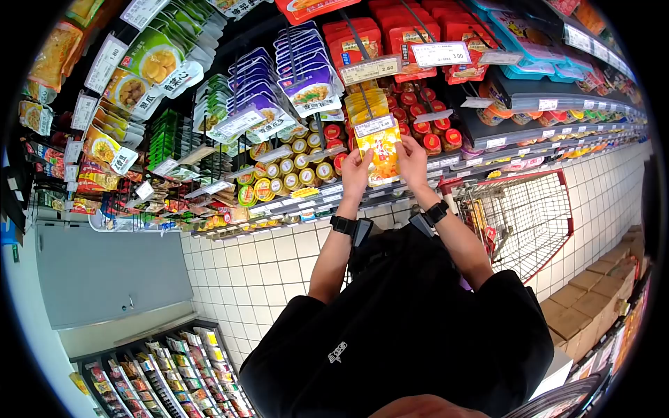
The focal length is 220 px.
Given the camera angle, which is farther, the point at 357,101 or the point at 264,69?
the point at 357,101

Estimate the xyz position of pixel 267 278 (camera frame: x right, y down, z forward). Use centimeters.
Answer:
(-55.9, 62.2, 179.1)

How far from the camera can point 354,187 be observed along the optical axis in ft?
1.646

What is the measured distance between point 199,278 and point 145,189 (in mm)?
2066

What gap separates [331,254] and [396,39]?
0.494 meters

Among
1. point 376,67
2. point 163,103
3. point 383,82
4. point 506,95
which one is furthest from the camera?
point 383,82

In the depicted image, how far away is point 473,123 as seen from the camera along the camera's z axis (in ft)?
1.979

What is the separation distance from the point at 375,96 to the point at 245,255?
6.024ft

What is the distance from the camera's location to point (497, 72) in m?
0.322

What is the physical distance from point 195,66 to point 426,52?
36.1 centimetres

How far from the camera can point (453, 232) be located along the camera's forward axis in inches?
16.56

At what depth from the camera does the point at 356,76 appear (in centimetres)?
30.1

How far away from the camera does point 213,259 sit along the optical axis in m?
1.987

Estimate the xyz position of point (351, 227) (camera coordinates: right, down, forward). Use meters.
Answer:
(0.049, 0.044, 0.503)

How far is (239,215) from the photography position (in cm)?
141.9

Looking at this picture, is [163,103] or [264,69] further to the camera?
[163,103]

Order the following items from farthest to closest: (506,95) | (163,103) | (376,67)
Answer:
(163,103) → (506,95) → (376,67)

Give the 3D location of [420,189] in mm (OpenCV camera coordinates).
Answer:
(205, -42, 460)

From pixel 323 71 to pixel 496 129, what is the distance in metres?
0.663

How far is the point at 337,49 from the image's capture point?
0.360 metres

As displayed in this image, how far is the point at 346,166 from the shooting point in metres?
0.516

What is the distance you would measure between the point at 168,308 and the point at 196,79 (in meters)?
2.509

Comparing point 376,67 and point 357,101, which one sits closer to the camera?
point 376,67
